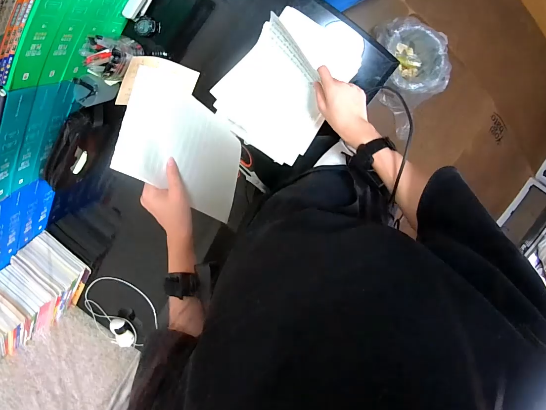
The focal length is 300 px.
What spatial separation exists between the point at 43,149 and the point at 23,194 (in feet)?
0.479

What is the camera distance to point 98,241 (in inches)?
42.15

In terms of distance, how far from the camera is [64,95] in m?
0.532

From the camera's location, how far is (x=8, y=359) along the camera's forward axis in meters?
0.654

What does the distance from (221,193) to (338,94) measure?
0.280 m

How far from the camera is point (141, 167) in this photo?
0.396 m

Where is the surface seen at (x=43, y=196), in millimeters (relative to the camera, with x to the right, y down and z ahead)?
(-667, -19, 704)

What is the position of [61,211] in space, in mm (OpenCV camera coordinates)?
(-781, 33, 933)

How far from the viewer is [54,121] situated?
1.841 ft

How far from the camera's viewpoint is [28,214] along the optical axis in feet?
2.227

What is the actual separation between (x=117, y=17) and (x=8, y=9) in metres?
0.304

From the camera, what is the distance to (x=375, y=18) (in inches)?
41.60

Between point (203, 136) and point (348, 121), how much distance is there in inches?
10.02

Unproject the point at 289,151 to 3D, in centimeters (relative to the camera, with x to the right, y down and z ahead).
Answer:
(3.7, -11.8, 66.7)

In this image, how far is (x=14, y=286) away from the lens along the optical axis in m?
0.661

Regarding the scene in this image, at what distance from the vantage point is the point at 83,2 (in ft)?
1.244

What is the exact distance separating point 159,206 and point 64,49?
0.379 m
